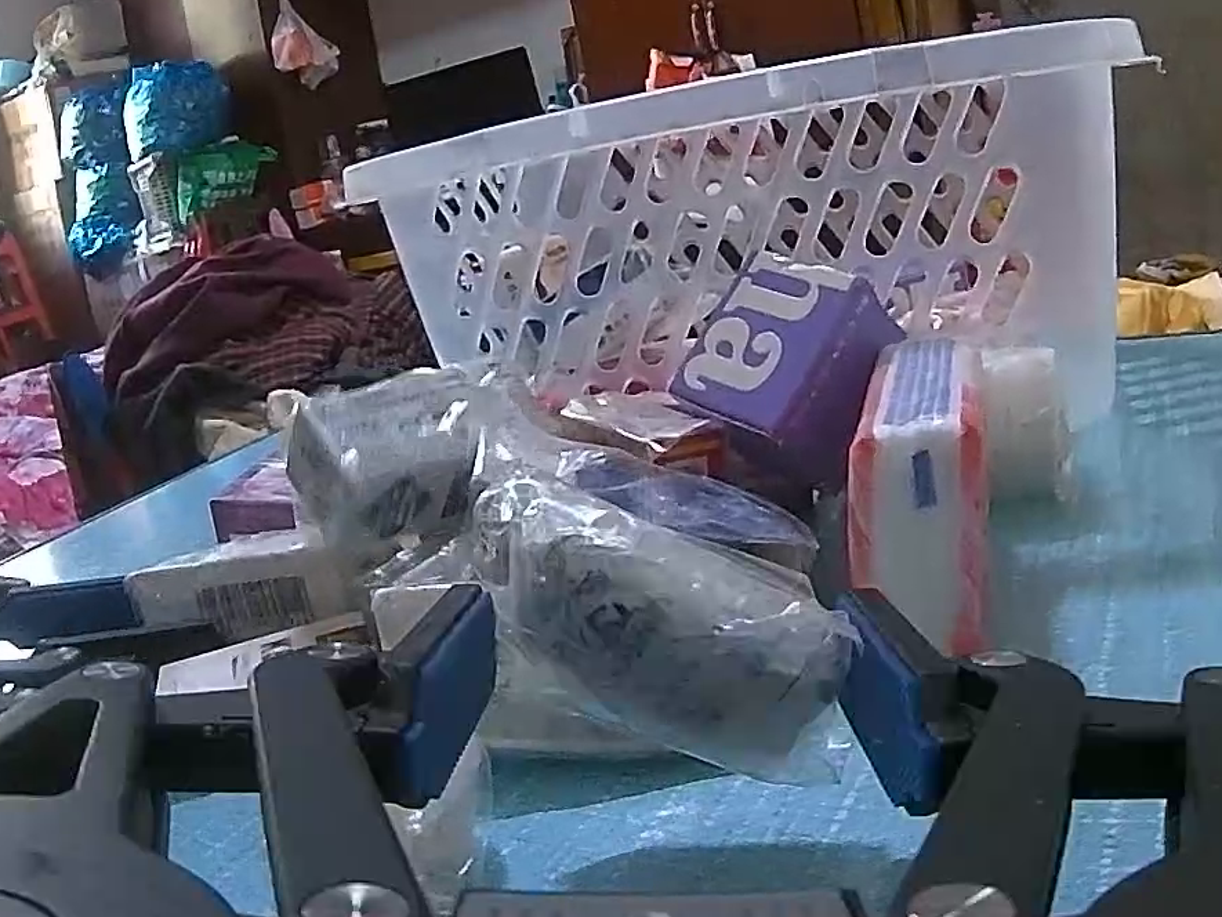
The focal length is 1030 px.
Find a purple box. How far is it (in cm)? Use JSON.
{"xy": [790, 369], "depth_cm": 24.8}
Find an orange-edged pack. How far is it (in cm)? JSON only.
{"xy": [921, 493], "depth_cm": 19.5}
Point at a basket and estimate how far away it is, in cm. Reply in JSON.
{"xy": [790, 217], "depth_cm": 31.2}
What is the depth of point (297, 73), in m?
3.327
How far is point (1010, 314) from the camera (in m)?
0.305
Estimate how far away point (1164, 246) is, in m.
2.556
